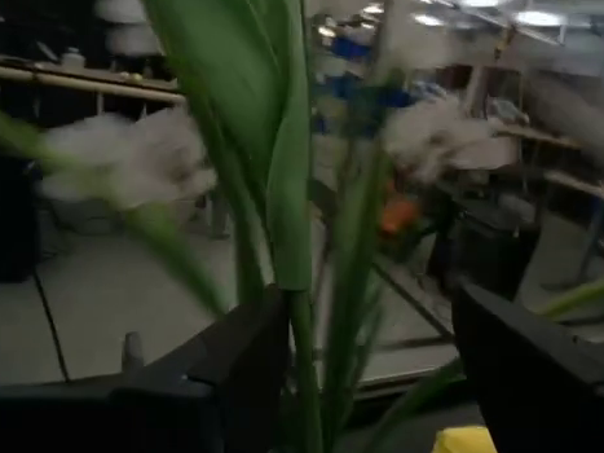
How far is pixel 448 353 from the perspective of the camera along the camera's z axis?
1.987m

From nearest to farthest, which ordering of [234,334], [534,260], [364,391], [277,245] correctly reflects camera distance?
1. [234,334]
2. [277,245]
3. [364,391]
4. [534,260]

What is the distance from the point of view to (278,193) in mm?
103

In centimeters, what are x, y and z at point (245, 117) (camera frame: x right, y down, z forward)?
(-1.3, -2.6, 10.2)

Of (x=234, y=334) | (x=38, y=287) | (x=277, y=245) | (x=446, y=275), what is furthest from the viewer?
(x=446, y=275)

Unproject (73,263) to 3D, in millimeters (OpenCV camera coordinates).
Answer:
(-1142, 185, 2181)

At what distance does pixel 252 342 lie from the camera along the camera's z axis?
0.077 metres

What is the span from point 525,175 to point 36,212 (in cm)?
372.8

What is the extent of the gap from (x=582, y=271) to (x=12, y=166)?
3.625m

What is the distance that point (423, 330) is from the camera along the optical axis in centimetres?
215.1

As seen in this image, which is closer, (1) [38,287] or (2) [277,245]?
(2) [277,245]

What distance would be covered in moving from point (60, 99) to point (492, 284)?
256.1 centimetres

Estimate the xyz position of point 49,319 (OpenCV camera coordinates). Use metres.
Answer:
(-1.012, 0.373, 1.755)

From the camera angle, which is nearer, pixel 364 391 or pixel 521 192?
pixel 364 391

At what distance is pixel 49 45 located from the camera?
8.501 feet

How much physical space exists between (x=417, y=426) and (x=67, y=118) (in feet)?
8.010

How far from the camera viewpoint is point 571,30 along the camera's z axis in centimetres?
398.2

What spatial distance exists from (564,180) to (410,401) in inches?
122.79

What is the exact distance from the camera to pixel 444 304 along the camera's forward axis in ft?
8.033

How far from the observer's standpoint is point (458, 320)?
0.320ft

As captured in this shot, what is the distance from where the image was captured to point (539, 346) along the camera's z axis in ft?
0.215

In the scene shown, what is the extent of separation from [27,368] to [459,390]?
158.4 centimetres

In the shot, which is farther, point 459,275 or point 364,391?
point 459,275
